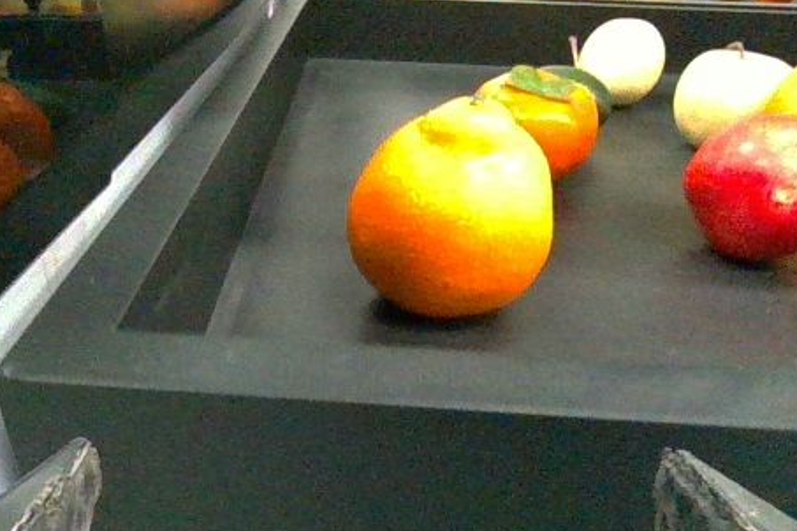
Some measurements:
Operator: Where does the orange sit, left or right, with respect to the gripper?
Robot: right
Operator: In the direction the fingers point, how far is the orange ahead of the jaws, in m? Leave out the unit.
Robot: 0.179
